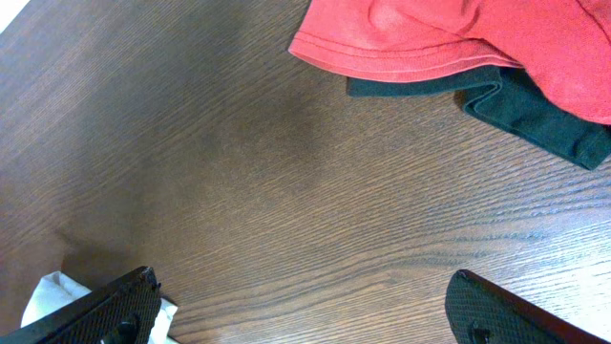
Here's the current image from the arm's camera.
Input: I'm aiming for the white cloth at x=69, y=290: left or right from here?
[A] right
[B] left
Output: B
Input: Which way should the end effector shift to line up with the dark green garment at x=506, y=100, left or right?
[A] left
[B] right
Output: B
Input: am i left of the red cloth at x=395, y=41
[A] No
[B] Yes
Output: B
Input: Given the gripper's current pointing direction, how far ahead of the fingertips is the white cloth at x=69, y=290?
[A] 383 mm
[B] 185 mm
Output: B
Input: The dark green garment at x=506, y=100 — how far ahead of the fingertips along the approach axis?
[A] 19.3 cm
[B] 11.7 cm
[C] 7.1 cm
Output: B
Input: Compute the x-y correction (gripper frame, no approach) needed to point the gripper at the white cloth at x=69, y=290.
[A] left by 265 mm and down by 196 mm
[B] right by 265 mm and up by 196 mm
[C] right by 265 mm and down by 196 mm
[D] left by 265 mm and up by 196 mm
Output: A
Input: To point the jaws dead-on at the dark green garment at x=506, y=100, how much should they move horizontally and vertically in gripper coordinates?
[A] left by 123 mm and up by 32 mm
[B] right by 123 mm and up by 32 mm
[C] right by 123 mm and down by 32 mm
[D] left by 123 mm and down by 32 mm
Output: B
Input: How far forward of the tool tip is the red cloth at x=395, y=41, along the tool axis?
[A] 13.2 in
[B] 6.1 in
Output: B
